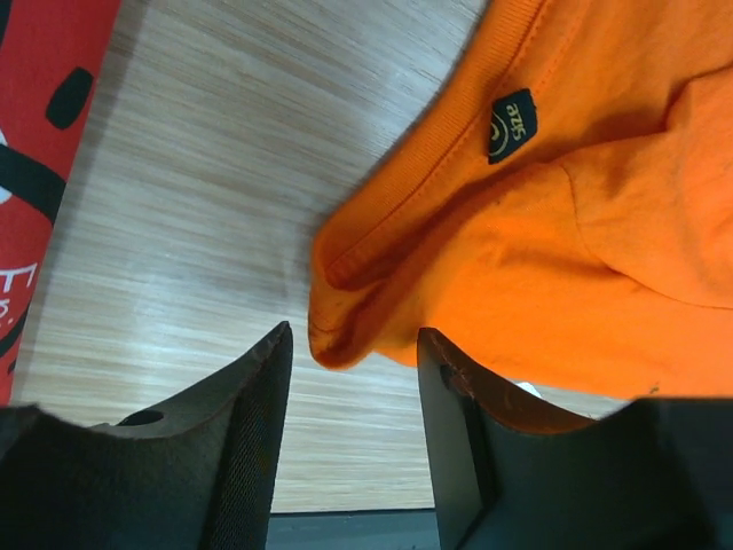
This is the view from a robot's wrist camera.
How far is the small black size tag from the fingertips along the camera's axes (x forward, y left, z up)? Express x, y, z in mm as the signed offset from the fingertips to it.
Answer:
(-36, -41, 60)
